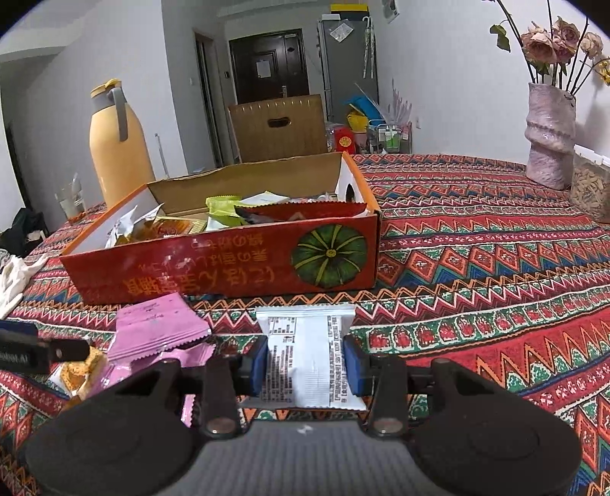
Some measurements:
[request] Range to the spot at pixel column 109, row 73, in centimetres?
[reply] 179.1 centimetres.
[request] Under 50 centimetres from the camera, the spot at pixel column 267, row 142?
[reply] No.
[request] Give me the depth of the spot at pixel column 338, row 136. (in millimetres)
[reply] 1730 millimetres.
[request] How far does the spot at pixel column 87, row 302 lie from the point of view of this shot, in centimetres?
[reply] 25.7 centimetres.
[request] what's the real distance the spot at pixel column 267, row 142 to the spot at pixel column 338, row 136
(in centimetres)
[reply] 85.8 centimetres.
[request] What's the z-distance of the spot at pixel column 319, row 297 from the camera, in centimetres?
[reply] 23.6 centimetres.
